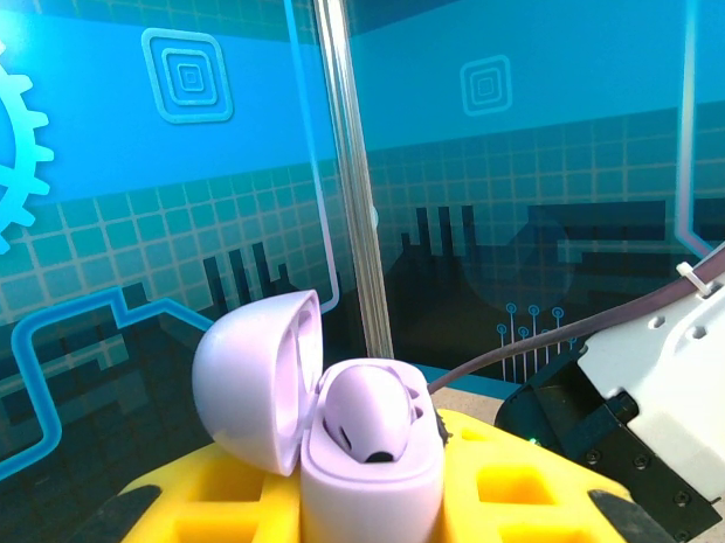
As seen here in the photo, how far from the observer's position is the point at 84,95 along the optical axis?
508mm

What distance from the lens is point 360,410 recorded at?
2.49 inches

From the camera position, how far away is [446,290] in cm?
80.3

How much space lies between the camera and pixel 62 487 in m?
0.502

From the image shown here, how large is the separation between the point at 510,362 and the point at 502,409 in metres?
0.566

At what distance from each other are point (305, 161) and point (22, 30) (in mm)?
399

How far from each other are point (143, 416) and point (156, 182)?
295mm

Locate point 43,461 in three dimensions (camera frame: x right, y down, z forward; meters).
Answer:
(-0.344, 0.206, 0.488)

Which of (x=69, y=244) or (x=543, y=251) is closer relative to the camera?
(x=69, y=244)

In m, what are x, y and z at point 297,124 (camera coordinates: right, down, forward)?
(-0.107, -0.243, 0.750)

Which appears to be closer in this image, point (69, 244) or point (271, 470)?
point (271, 470)

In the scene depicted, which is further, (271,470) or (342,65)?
(342,65)

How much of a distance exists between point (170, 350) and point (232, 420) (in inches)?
23.25

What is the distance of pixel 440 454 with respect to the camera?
0.202ft

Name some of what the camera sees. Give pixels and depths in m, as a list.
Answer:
- purple case [373, 460]: 0.061 m

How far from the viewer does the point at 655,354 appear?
176 millimetres

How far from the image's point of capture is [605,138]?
1.916ft

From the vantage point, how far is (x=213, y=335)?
66mm
